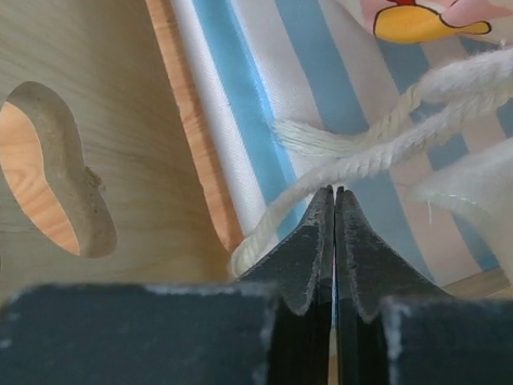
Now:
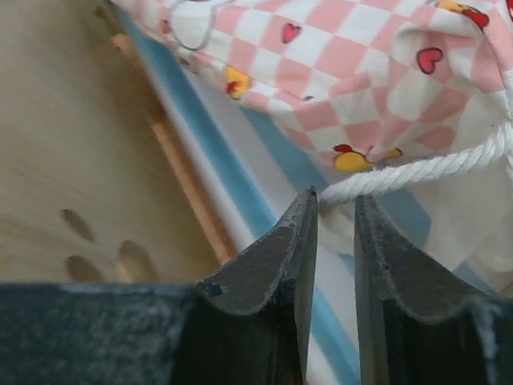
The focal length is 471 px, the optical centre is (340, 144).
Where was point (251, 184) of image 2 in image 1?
[241, 39]
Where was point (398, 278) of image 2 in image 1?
on the gripper
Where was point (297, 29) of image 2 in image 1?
out of view
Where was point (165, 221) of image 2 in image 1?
[113, 62]
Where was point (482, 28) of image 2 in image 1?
moved
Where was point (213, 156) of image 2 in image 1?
out of view
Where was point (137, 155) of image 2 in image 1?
out of view
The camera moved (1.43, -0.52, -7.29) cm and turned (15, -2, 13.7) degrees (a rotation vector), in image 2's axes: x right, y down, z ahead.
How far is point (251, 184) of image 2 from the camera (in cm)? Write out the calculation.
Match in image 1: (241, 39)
Lens distortion: small
Without the rotation = (241, 39) rotated by (-15, 2, -13.7) degrees = (253, 187)
Disparity in y = 187 − 184 = 3 px, too small to triangulate
Estimated depth ≈ 29.3 cm
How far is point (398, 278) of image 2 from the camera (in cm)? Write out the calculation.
Match in image 1: it moves with the camera, so can't triangulate
Estimated depth ≈ 8.1 cm
